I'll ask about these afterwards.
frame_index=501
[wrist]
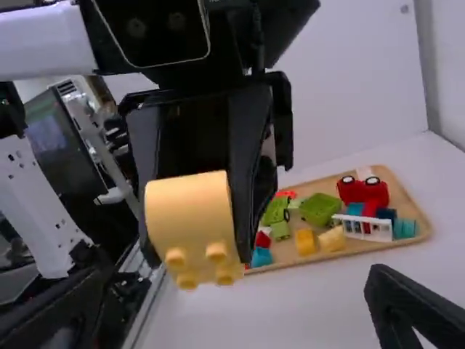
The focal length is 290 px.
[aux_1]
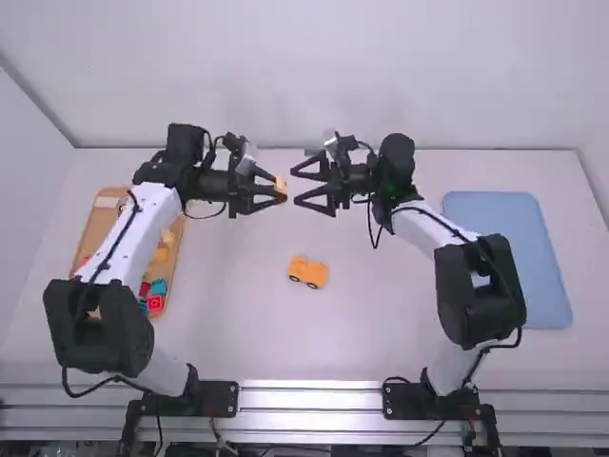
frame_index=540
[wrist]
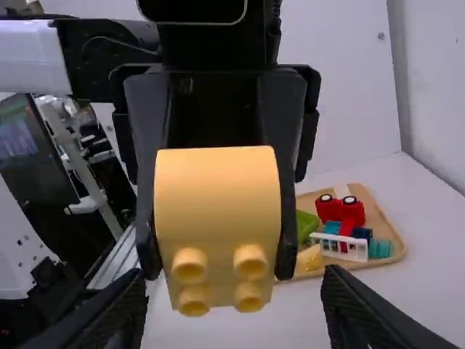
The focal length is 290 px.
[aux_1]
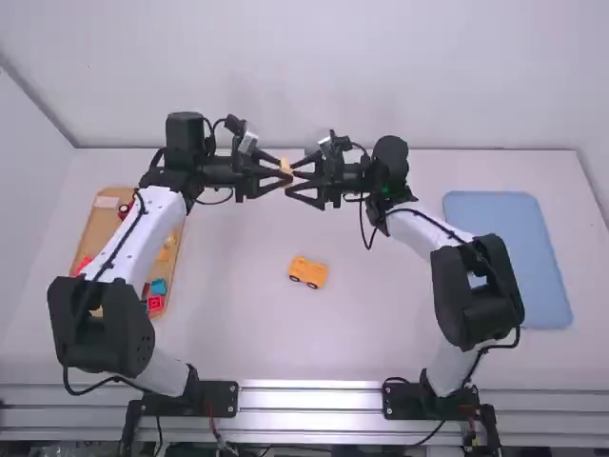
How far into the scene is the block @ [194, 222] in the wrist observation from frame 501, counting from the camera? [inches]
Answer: 4.1
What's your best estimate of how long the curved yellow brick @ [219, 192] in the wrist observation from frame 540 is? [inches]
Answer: 1.9
